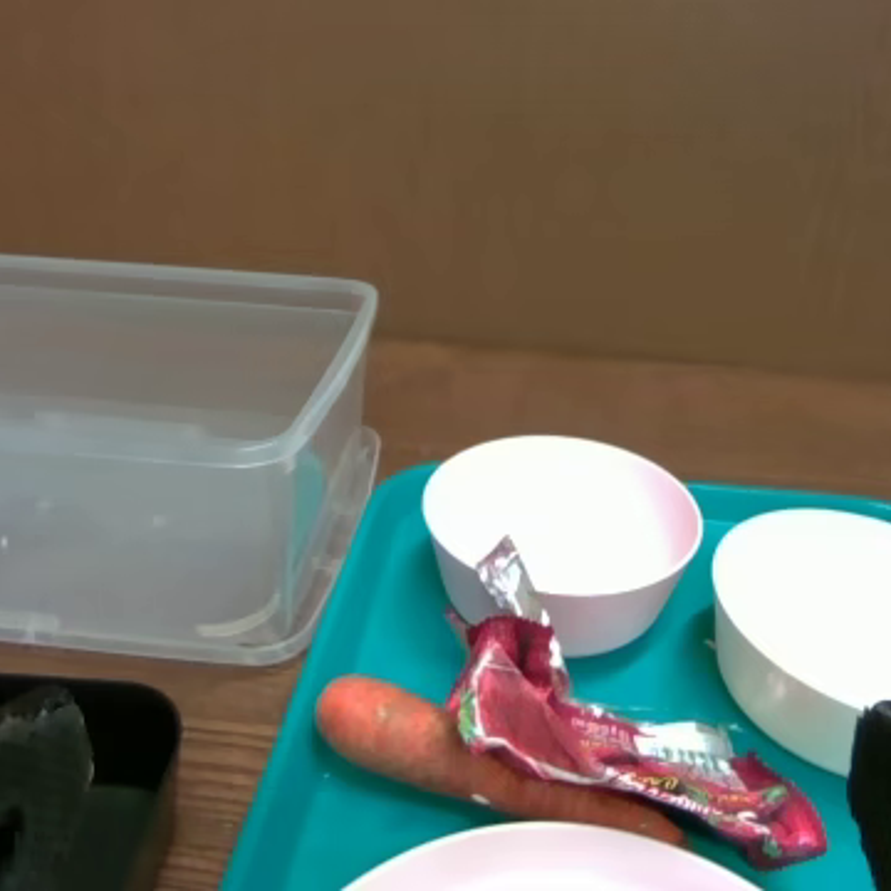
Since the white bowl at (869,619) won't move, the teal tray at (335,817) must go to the right in the image to meet it.
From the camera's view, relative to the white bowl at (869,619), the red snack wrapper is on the left.
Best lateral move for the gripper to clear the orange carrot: right.
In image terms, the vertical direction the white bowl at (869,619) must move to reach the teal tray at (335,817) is down.
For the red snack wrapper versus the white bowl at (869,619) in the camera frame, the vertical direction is down.
